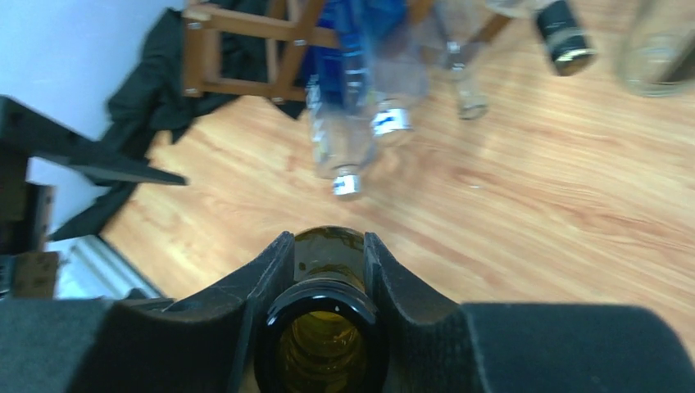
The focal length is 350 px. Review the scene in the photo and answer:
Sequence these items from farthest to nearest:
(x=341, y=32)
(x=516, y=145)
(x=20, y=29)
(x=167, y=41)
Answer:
(x=167, y=41) > (x=20, y=29) > (x=516, y=145) > (x=341, y=32)

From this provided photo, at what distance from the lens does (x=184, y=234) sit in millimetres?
583

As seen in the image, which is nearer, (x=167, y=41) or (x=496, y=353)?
(x=496, y=353)

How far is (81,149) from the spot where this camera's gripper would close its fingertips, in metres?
0.173

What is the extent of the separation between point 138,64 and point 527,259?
69.7 centimetres

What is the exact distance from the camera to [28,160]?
0.200 m

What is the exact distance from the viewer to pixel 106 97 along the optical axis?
2.082 feet

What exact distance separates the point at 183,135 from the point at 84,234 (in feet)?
0.834

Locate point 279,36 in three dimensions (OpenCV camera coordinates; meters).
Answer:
(-0.070, -0.170, 0.378)

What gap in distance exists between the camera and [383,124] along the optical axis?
313 millimetres

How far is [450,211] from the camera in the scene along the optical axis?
42.5 centimetres

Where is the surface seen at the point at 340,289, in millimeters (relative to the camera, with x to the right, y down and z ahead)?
(-1, 23, 86)

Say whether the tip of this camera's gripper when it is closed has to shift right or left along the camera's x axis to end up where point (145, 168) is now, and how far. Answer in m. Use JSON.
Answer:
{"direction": "left", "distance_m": 0.134}

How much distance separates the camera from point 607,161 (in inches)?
14.72

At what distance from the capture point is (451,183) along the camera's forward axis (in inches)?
17.07

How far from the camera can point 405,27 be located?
344 millimetres

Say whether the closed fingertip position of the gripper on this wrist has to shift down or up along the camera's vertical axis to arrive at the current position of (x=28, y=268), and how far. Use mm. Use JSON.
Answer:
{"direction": "down", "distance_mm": 26}

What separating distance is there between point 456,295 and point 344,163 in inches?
7.68

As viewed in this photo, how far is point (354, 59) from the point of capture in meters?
0.352

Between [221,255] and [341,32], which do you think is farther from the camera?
[221,255]

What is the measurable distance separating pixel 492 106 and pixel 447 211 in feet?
0.474

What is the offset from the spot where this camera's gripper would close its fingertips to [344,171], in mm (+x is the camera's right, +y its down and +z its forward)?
(6, -45, 249)

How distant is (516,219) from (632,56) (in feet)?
0.726

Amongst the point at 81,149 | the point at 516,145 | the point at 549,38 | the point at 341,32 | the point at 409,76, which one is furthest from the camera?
the point at 516,145

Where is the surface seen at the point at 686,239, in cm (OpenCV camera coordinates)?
(32.4, 4.3, 33.1)

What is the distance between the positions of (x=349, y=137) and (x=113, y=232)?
0.527m
